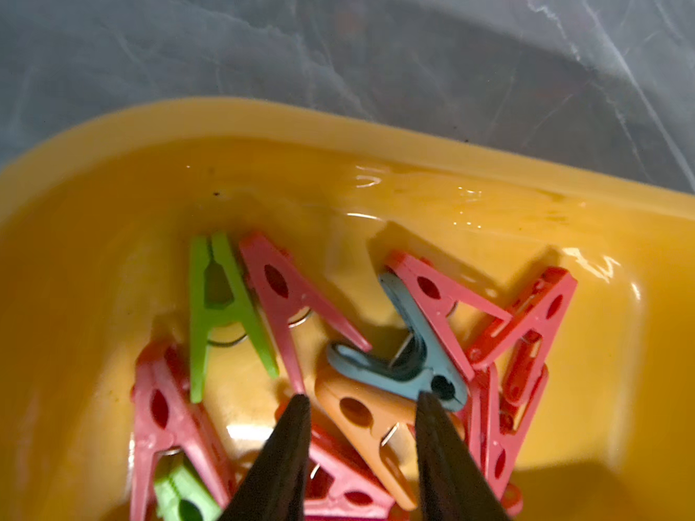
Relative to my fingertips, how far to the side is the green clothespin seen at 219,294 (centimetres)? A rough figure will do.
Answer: Roughly 5 centimetres to the left for the green clothespin seen at 219,294.
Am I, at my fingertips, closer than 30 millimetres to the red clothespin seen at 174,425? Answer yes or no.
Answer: No.
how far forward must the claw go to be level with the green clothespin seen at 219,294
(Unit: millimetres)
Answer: Approximately 27 millimetres.
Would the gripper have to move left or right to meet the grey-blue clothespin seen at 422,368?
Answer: Easy: right.
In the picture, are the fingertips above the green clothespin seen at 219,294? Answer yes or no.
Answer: No.
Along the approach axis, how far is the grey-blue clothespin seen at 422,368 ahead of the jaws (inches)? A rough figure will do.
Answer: It's 1 inch.
